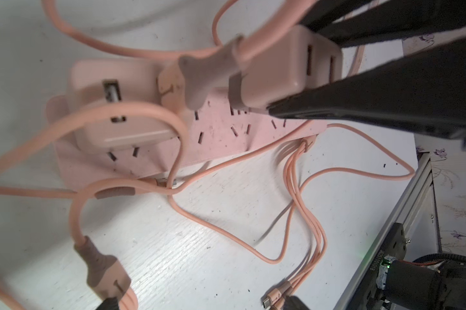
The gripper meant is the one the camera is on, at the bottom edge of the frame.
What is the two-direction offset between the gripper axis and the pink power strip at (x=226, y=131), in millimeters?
The alignment correction needed for the pink power strip at (x=226, y=131) in the gripper's own frame is 17 millimeters right and 52 millimeters up.
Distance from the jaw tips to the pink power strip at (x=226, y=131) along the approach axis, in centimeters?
The pink power strip at (x=226, y=131) is 8.7 centimeters ahead.
